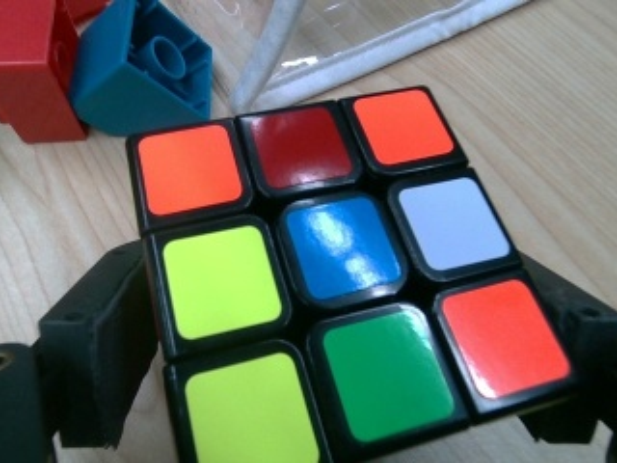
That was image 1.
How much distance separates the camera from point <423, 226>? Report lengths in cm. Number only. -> 7.0
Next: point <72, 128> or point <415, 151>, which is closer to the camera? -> point <415, 151>
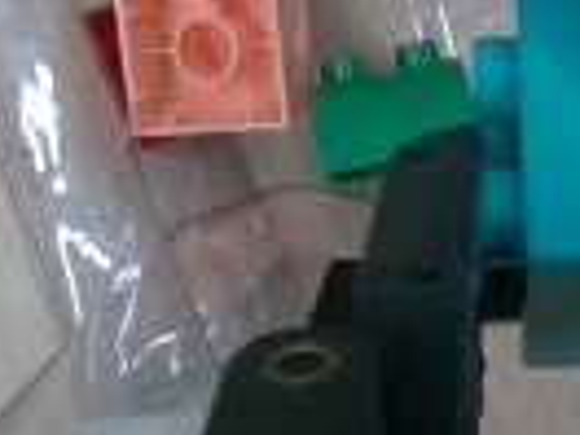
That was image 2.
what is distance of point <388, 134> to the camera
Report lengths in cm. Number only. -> 18.3
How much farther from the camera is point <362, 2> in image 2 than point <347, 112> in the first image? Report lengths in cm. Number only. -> 15.1
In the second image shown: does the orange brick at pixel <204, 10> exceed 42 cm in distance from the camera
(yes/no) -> No.
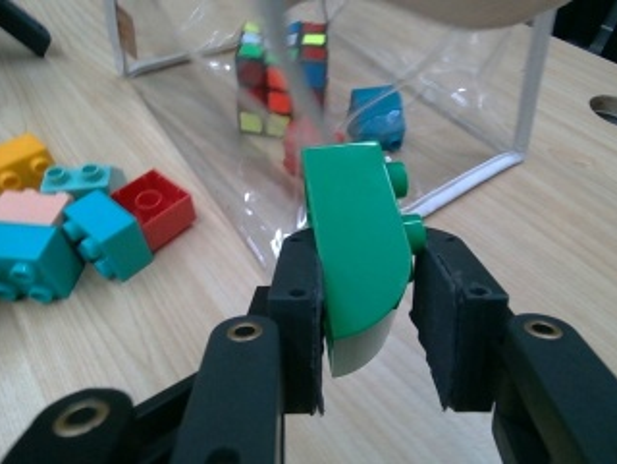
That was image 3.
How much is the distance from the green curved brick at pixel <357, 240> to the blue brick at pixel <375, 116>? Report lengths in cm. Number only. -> 22.0
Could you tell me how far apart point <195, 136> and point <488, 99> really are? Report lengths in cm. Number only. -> 23.5
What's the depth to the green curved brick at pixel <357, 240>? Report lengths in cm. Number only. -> 9.2
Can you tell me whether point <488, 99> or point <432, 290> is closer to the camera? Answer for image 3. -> point <432, 290>
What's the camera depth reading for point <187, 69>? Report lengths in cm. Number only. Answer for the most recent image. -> 35.2
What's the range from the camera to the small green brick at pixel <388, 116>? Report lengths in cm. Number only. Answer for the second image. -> 18.4
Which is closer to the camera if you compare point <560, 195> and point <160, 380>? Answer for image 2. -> point <560, 195>
